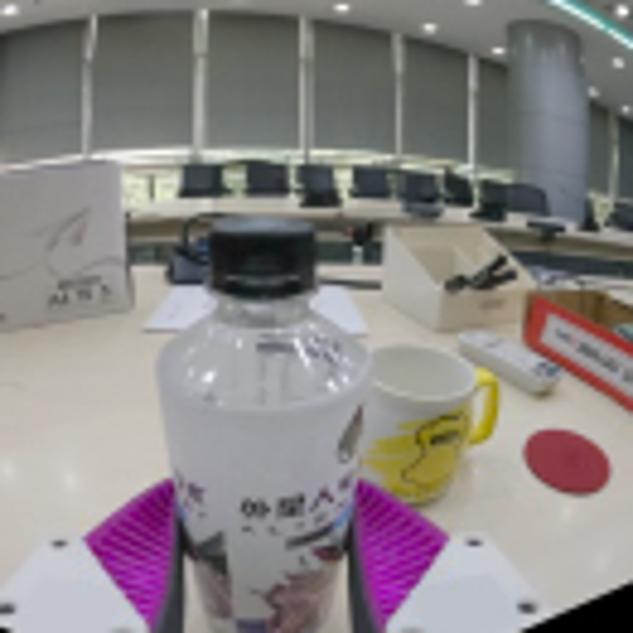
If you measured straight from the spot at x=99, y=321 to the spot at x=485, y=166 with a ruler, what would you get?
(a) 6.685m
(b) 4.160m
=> (a) 6.685m
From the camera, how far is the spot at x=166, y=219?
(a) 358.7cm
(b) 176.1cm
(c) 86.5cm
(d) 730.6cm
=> (b) 176.1cm
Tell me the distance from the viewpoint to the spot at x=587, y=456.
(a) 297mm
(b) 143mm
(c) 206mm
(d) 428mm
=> (a) 297mm
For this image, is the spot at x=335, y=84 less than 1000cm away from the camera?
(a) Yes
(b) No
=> (a) Yes
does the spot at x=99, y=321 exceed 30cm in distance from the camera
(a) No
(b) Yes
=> (b) Yes
